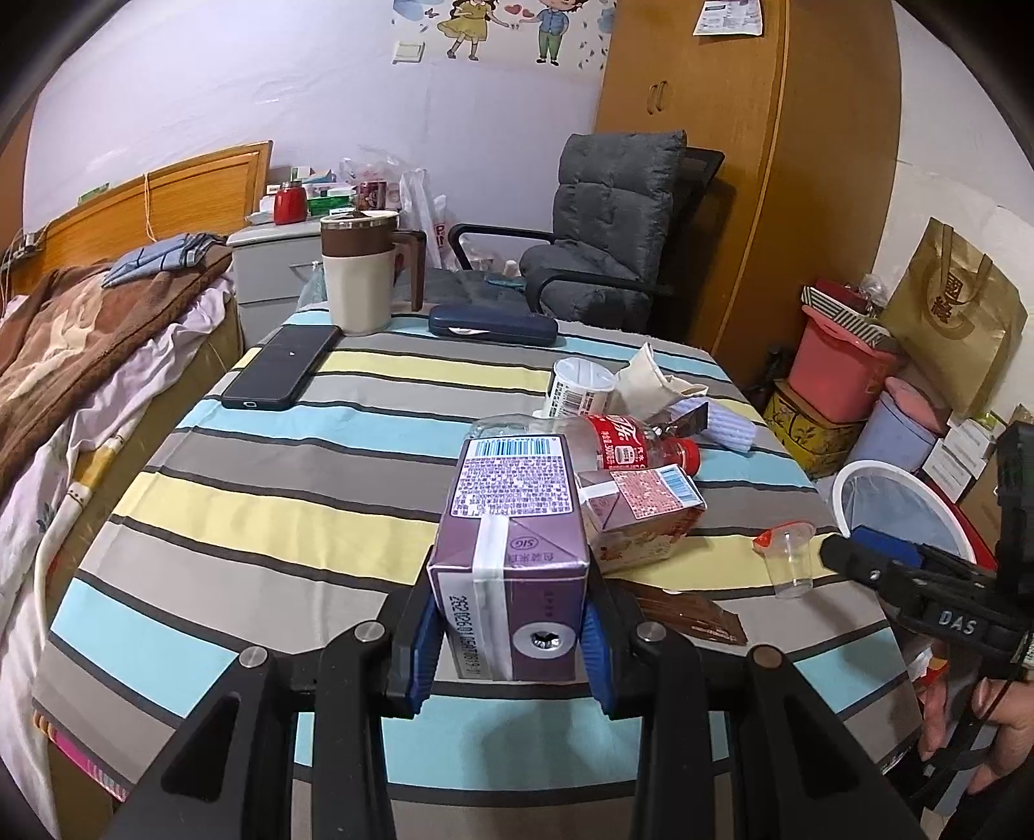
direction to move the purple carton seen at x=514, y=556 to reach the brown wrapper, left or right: right
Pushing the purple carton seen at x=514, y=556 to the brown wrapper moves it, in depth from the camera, farther
